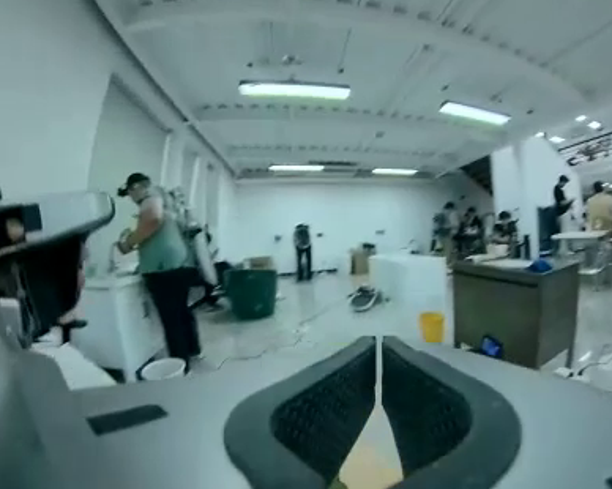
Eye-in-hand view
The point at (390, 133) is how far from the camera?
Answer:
The distance from the camera to the point at (390, 133) is 3.93 metres.
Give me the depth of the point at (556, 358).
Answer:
The point at (556, 358) appears at a camera distance of 1.01 metres.
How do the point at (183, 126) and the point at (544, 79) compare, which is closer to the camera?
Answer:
In the depth comparison of the point at (183, 126) and the point at (544, 79), the closer one is the point at (544, 79).
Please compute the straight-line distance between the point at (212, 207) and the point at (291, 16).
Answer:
The actual distance between the point at (212, 207) and the point at (291, 16) is close to 4.00 metres.
